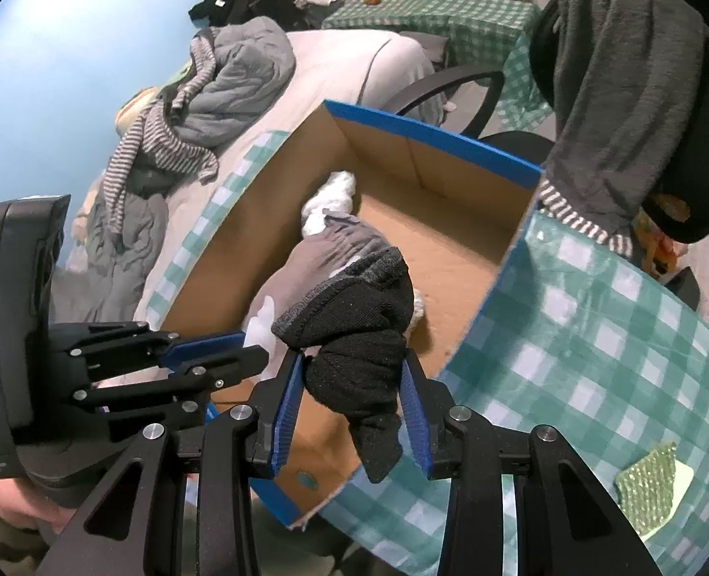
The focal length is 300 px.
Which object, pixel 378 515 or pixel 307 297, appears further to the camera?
pixel 378 515

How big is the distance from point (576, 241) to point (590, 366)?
123 mm

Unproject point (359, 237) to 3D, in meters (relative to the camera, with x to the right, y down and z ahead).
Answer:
(0.004, -0.044, 0.256)

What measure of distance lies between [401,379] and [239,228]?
0.23m

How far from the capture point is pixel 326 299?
0.11m

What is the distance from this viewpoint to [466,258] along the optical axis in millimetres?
275

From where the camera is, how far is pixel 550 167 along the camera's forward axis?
46.3 centimetres

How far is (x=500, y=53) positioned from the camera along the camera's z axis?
2.937 feet

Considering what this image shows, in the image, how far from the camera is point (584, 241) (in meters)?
0.23

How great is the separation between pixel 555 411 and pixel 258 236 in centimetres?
34.1

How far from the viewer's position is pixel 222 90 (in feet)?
2.56

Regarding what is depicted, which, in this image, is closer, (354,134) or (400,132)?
(400,132)

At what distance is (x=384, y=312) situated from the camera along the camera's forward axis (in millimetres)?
112

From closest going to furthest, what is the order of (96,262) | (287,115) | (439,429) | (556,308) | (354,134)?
(439,429), (556,308), (354,134), (287,115), (96,262)

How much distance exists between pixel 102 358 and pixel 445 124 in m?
1.41

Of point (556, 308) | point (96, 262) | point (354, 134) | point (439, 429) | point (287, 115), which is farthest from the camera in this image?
point (96, 262)

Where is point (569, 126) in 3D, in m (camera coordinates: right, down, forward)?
(0.404, -0.298, 0.387)

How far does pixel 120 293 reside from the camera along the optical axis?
0.84m

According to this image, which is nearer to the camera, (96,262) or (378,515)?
(378,515)

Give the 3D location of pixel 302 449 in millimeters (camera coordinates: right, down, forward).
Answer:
(-51, 161, 263)

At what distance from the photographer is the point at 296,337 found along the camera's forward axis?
10.9cm

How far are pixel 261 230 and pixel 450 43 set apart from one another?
55.11 inches

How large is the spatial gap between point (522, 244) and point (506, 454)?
0.25 meters
